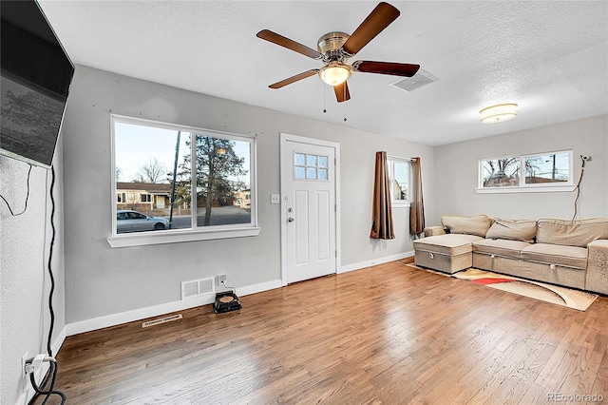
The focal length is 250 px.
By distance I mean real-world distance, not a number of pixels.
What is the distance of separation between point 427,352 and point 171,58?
3155 mm

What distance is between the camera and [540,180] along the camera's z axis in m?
4.33

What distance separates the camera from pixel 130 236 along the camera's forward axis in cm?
240

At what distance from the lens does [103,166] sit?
2.33 m

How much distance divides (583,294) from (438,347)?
2.52 m

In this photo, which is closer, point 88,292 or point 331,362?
point 331,362

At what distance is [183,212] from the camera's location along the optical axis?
2.76 m

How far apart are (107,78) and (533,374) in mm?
4125

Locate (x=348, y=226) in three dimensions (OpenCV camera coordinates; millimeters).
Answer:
(733, 402, 4176)

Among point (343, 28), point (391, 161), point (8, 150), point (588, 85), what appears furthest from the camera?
point (391, 161)

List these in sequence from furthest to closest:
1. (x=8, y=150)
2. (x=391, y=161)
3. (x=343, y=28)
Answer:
(x=391, y=161) → (x=343, y=28) → (x=8, y=150)

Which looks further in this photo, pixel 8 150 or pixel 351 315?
pixel 351 315

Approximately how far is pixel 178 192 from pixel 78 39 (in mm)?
1432

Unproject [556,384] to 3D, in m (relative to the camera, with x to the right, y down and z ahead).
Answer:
(1.58, 1.14, 1.58)

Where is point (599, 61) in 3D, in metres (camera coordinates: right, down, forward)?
(2.61, -1.24, 2.22)

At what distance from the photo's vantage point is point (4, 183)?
129cm

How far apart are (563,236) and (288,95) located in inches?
173

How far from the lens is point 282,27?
1768 mm

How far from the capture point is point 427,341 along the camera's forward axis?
2.07 meters

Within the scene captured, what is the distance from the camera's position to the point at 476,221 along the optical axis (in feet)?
15.5

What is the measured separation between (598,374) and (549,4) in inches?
94.4

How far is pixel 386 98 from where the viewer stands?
302 cm

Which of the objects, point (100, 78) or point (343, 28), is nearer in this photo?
point (343, 28)
